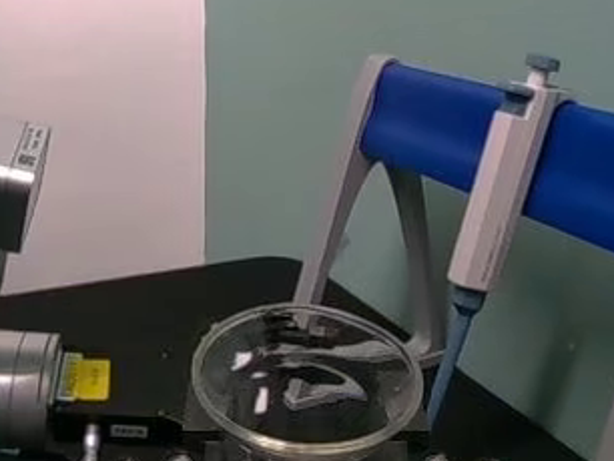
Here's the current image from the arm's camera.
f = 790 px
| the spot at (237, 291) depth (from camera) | 81.7 centimeters. |
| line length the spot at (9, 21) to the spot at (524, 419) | 75.5 centimeters. |
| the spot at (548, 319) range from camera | 60.9 centimeters. |
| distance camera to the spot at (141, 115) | 107.7 centimeters. |
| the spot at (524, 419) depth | 63.8 centimeters. |
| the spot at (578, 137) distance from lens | 43.3 centimeters. |
